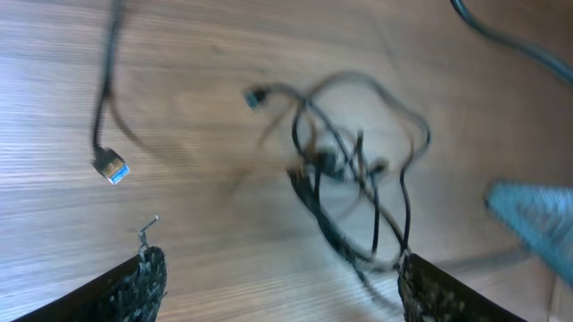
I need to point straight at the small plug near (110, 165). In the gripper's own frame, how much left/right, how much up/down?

left by 155 mm / down by 43 mm

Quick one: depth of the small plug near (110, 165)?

255 mm

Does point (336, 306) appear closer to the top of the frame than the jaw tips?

no

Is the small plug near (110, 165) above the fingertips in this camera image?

yes

